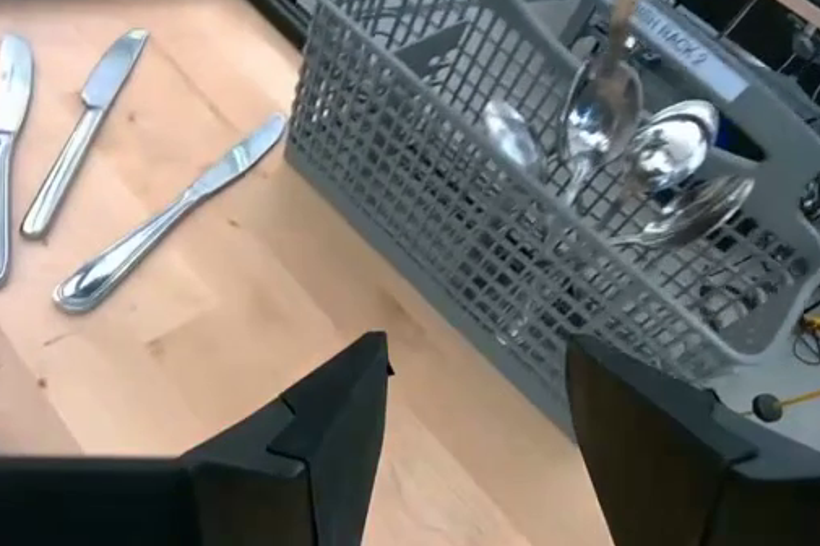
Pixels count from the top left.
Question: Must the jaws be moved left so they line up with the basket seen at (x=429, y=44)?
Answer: Yes.

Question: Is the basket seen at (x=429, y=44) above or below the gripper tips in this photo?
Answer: Above.

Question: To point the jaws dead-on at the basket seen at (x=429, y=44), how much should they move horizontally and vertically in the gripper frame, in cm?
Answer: Left 1.1 cm, up 6.5 cm.

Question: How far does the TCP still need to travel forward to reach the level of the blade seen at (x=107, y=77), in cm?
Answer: 30.5 cm.

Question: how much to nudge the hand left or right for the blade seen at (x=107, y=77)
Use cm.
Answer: Left 24.6 cm.

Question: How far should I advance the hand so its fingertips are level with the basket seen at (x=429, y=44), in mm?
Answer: 266 mm.

